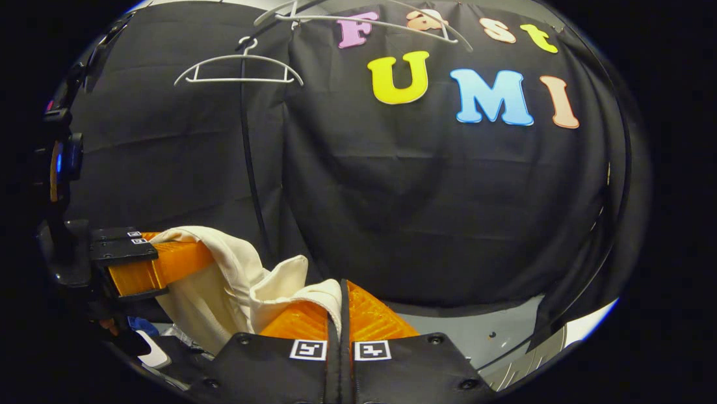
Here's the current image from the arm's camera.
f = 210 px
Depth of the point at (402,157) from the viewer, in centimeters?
79.6 cm
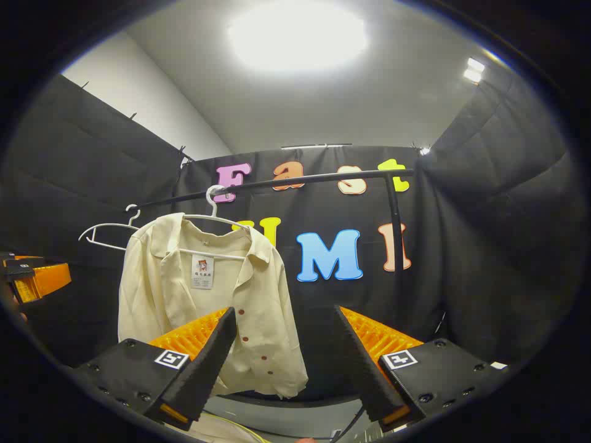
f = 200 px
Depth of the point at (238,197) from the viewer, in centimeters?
122.0 cm
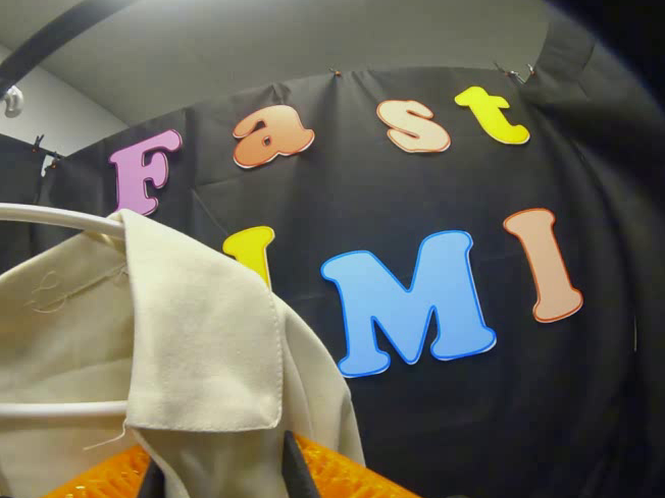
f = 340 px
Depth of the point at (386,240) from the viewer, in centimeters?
72.1 cm
